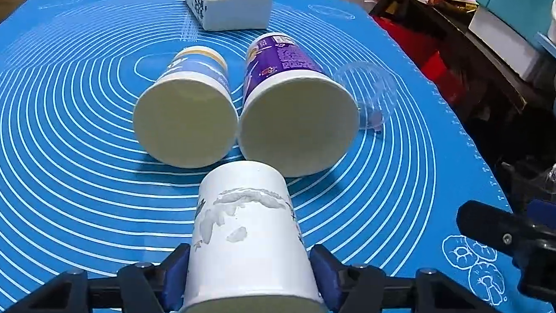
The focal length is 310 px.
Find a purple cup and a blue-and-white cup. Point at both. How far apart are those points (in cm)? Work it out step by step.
Purple cup: at (294, 116), depth ≈ 19.2 cm
Blue-and-white cup: at (185, 112), depth ≈ 18.9 cm
Difference in the image plane ≈ 6.8 cm
Depth difference = 19.2 - 18.9 = 0.3 cm
Total distance = sqrt(difference in the image plane^2 + depth difference^2) = sqrt(6.8^2 + 0.3^2) = 6.8 cm
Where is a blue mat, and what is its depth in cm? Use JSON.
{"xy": [22, 154], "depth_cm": 20.2}
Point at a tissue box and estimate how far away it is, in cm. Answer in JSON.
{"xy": [227, 3], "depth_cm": 34.1}
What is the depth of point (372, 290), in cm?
8.1
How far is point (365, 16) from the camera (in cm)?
52.3
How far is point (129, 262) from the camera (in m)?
0.169
